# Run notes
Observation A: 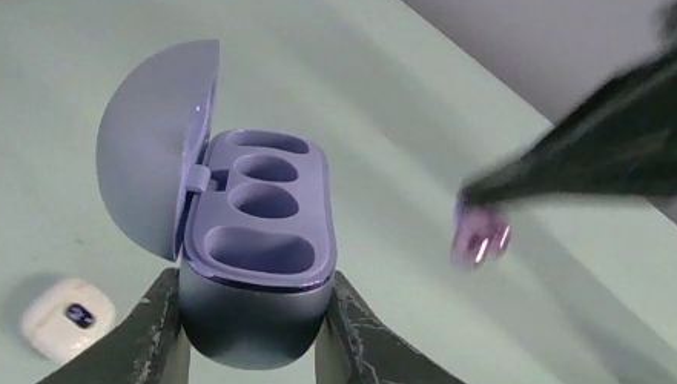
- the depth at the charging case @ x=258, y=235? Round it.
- about 11 centimeters
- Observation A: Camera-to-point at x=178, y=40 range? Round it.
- about 64 centimeters
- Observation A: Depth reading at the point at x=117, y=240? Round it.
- about 46 centimeters
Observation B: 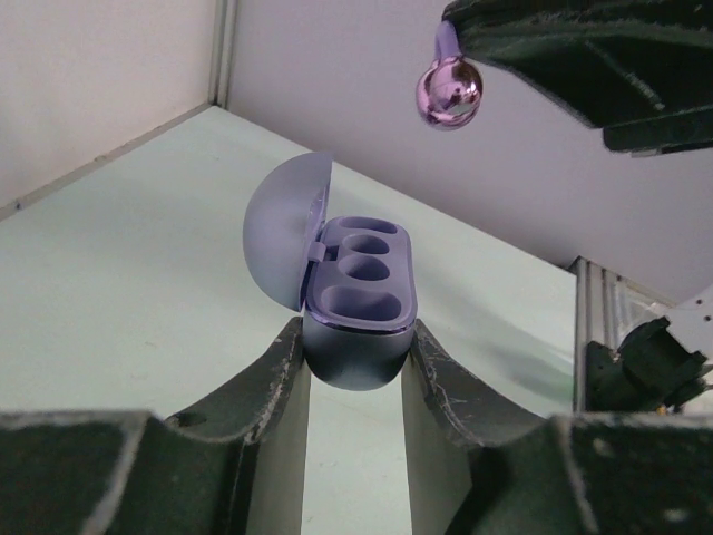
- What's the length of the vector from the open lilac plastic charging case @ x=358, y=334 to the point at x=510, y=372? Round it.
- about 55 centimeters
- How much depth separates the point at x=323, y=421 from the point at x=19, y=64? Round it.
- about 44 centimeters
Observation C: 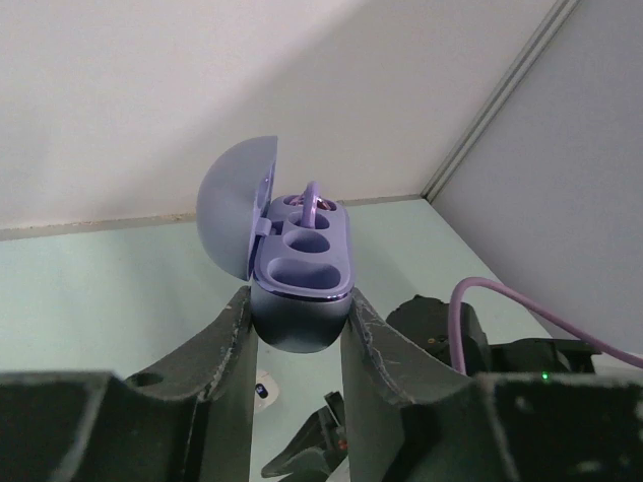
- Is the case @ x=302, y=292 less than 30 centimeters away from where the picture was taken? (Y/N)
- Y
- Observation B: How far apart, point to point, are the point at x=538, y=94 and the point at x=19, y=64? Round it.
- about 67 centimeters
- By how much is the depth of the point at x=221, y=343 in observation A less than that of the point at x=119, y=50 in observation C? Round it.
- 37 centimeters
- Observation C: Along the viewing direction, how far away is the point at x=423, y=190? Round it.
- about 108 centimeters
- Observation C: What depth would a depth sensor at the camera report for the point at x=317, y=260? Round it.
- about 12 centimeters
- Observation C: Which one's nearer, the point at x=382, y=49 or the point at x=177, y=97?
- the point at x=177, y=97
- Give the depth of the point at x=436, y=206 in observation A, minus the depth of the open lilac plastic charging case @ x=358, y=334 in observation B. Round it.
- 53 centimeters
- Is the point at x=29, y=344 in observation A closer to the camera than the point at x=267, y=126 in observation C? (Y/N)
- Y
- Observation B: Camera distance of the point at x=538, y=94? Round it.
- about 72 centimeters
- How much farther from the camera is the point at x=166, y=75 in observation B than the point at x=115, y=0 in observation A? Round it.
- 11 centimeters
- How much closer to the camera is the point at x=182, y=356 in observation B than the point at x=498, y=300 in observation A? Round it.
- 10 centimeters
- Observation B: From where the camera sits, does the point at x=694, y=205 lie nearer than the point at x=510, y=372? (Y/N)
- N
